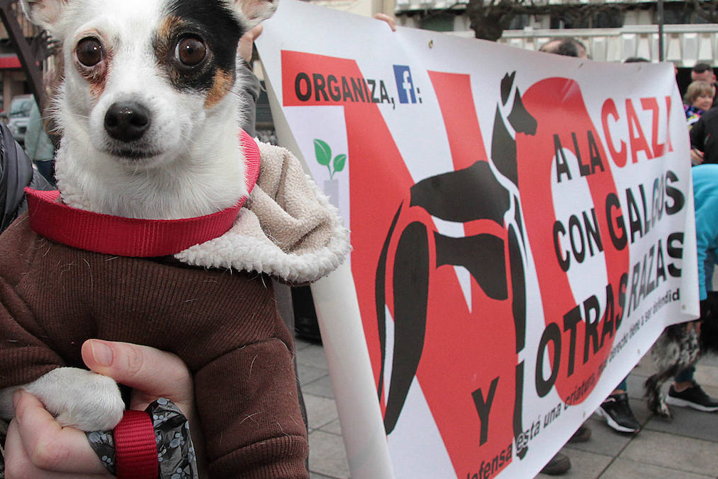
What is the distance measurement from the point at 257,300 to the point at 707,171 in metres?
4.80

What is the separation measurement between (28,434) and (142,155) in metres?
0.49

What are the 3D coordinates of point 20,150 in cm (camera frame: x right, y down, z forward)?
(-76, -20, 163)

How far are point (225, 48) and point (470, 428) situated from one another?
53.2 inches

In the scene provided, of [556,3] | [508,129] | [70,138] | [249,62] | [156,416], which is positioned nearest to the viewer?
[156,416]

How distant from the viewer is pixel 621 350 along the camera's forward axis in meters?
3.66

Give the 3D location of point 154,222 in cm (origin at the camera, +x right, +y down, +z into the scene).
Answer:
(-34, -3, 122)

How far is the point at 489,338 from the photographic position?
2.34m

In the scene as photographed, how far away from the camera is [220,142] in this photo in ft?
4.75

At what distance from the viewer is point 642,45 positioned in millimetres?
30537

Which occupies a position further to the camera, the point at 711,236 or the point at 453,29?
the point at 453,29

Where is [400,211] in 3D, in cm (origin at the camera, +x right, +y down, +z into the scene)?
(12, -8, 207)

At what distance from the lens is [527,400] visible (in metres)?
2.56

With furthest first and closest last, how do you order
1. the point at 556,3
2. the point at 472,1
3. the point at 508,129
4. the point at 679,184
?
the point at 556,3 → the point at 472,1 → the point at 679,184 → the point at 508,129

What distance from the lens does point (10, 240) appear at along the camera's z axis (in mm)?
1225

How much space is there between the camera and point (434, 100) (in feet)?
7.64

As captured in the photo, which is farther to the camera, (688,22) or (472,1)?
(688,22)

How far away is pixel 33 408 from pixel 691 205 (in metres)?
4.33

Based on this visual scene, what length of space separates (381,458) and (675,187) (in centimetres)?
340

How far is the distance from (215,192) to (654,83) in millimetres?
3843

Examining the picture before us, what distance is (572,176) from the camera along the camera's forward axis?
3.11 m

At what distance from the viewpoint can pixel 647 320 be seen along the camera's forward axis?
4106mm
